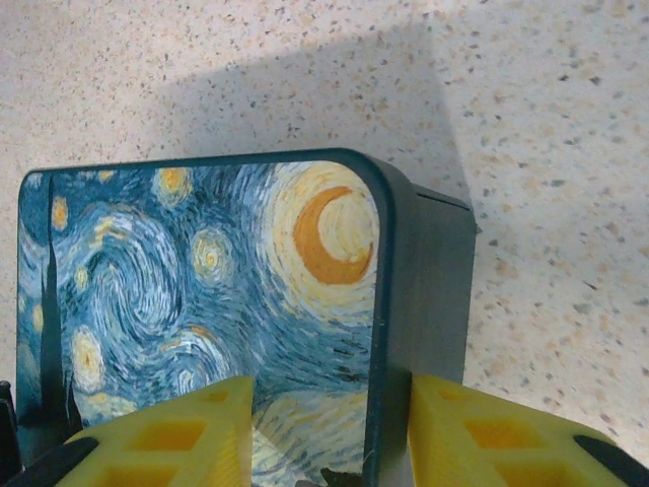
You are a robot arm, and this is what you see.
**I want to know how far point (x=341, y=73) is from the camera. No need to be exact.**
~17 centimeters.

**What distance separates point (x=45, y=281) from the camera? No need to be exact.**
~15 centimeters.

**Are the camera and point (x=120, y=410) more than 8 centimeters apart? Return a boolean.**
True

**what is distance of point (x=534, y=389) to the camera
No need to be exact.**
~13 centimeters.

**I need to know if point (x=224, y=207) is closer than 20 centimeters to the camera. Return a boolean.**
True

